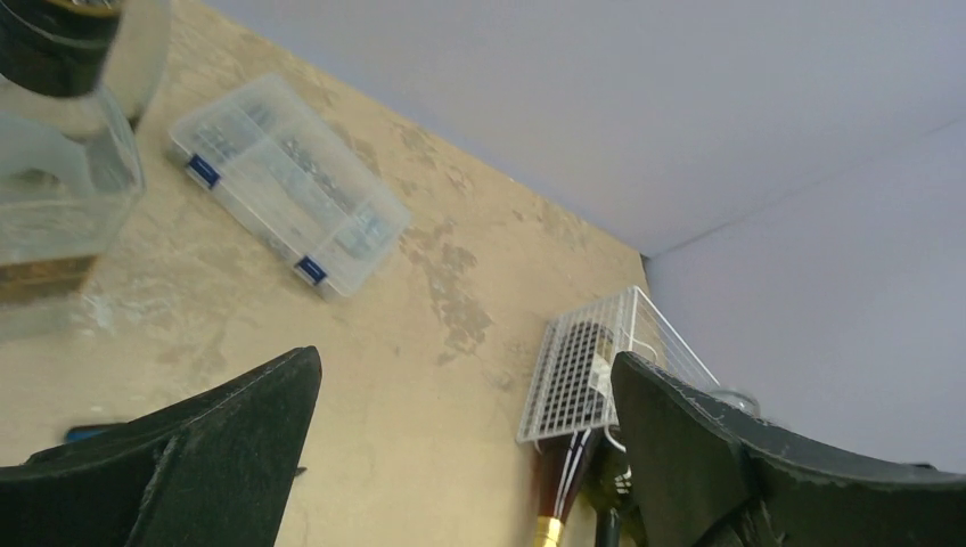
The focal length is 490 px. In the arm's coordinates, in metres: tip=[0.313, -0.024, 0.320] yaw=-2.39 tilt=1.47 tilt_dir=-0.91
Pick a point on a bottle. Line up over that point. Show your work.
Bottle: pixel (72, 181)
Where the gripper would land: (168, 492)
Gap right in the image: about -0.114 m
Gap up in the image: about 0.076 m
Image right, in the arm's axes = (cos(yaw), sin(yaw)) = (cos(-2.39), sin(-2.39)) = (-0.731, -0.683)
Image up, in the arm's axes = (-sin(yaw), cos(yaw)) = (0.683, -0.731)
Move = gap right * image right + gap up * image up = -0.114 * (-0.731, -0.683) + 0.076 * (0.683, -0.731) = (0.135, 0.022) m
New position = tip + move = (0.313, -0.024) + (0.135, 0.022) = (0.448, -0.002) m
Distance to move = sqrt(0.135^2 + 0.022^2) = 0.137 m
Lined up already (within 0.02 m)? 0.137 >= 0.02, so no
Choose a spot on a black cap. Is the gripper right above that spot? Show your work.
Black cap: pixel (58, 33)
Where the gripper would land: (168, 492)
Gap right in the image: about -0.126 m
Gap up in the image: about 0.074 m
Image right, in the arm's axes = (cos(yaw), sin(yaw)) = (cos(-2.39), sin(-2.39)) = (-0.731, -0.683)
Image up, in the arm's axes = (-sin(yaw), cos(yaw)) = (0.683, -0.731)
Move = gap right * image right + gap up * image up = -0.126 * (-0.731, -0.683) + 0.074 * (0.683, -0.731) = (0.143, 0.032) m
New position = tip + move = (0.313, -0.024) + (0.143, 0.032) = (0.456, 0.008) m
Distance to move = sqrt(0.143^2 + 0.032^2) = 0.147 m
Lined up (within 0.02 m)? 0.147 >= 0.02, so no
